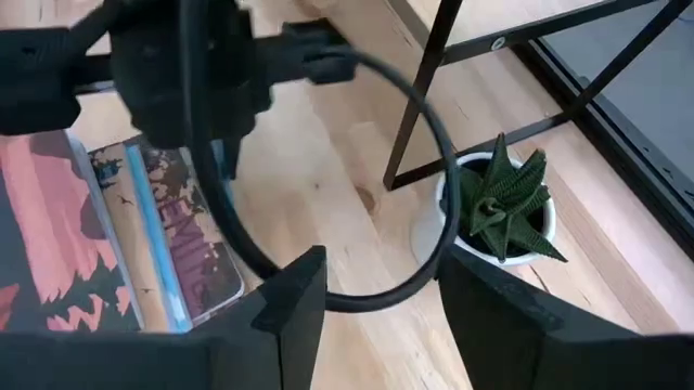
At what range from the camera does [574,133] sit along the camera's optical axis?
336mm

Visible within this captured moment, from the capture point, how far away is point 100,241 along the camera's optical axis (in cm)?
21.4

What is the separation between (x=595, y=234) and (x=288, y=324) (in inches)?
12.49

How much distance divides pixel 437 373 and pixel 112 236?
232mm

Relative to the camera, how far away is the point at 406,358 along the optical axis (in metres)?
0.24

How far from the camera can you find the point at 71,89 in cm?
16.7

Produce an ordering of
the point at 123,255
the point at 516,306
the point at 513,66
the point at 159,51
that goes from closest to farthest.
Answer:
the point at 516,306
the point at 159,51
the point at 123,255
the point at 513,66

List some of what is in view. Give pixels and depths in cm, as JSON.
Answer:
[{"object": "small potted plant", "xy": [501, 206], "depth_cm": 20.2}]

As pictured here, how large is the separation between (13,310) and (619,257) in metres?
0.42

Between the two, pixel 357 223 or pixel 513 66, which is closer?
pixel 357 223

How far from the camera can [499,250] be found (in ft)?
0.60

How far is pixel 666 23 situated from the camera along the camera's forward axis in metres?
0.24

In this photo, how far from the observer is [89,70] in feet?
0.55

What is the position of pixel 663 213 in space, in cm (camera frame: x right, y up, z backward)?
(26.9, -1.4, -29.7)

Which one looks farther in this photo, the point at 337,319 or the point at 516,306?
the point at 337,319

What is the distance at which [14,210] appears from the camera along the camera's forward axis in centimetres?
21.8

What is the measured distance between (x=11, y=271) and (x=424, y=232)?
0.26 metres

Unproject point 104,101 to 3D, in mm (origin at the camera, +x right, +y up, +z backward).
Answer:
(-219, 86, -312)
